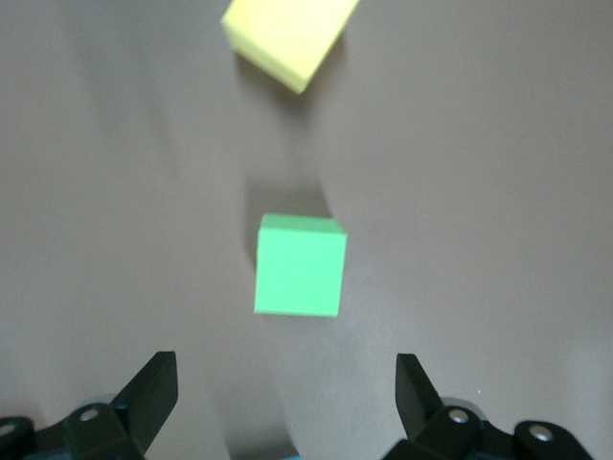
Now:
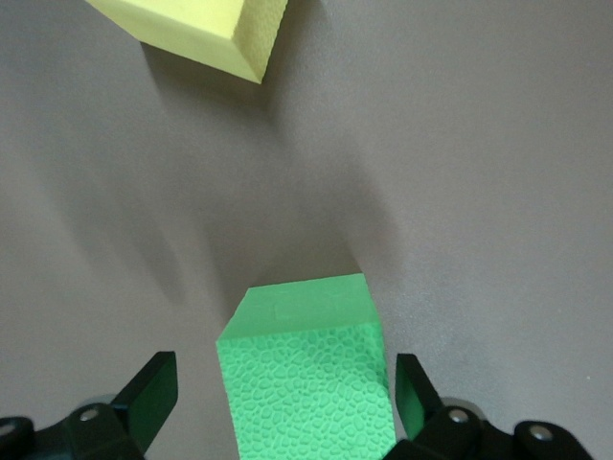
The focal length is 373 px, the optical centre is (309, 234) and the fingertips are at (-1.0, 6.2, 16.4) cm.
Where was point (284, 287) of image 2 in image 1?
[288, 215]
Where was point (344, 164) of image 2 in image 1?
[339, 153]
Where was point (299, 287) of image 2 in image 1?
[297, 216]
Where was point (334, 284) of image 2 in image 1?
[318, 220]
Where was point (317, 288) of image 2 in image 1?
[308, 220]
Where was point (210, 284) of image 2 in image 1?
[239, 206]
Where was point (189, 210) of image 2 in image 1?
[237, 158]
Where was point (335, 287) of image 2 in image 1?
[319, 222]
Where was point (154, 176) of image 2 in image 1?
[220, 133]
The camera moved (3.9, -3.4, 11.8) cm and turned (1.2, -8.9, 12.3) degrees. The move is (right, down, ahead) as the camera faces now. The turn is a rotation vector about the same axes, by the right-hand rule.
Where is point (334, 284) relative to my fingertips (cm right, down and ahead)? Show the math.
Same point in image 1: (318, 220)
Lens distortion: small
Corrected for the turn = (318, 220) rotated by (-1.2, 8.9, -12.3) degrees = (374, 220)
Parallax in y = 220 - 284 = -64 px
Pixels from centre = 220 - 234 = -14 px
Depth = (focal length · move down - pixels from centre · move ahead) / parallax = (373 · (-3.4) - (-14) · 11.8) / (-64) = (-1268.2 - (-165.2)) / (-64) = -1103 / (-64) = 17.2 cm
Right of the camera = (x - centre x) · depth / focal length = (334 - 309) · 17.2 / 373 = 1.2 cm
Down from the camera = (y - centre y) · depth / focal length = (284 - 234) · 17.2 / 373 = 2.3 cm
Offset = (right, down, depth) - fingertips = (1.2, 2.3, 17.2) - (-1.0, 6.2, 16.4) = (2.2, -3.9, 0.8) cm
Would closing now pinch that exact spot? no
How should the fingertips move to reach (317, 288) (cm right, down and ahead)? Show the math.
Same point in image 1: (308, 220)
Lens distortion: small
Corrected for the turn = (308, 220) rotated by (-1.2, 8.9, -12.3) degrees = (364, 222)
Parallax in y = 222 - 288 = -66 px
Pixels from centre = 222 - 234 = -12 px
Depth = (focal length · move down - pixels from centre · move ahead) / parallax = (373 · (-3.4) - (-12) · 11.8) / (-66) = (-1268.2 - (-141.6)) / (-66) = -1126.6 / (-66) = 17.1 cm
Right of the camera = (x - centre x) · depth / focal length = (317 - 309) · 17.1 / 373 = 0.4 cm
Down from the camera = (y - centre y) · depth / focal length = (288 - 234) · 17.1 / 373 = 2.5 cm
Offset = (right, down, depth) - fingertips = (0.4, 2.5, 17.1) - (-1.0, 6.2, 16.4) = (1.4, -3.7, 0.7) cm
Would closing now pinch that exact spot? no
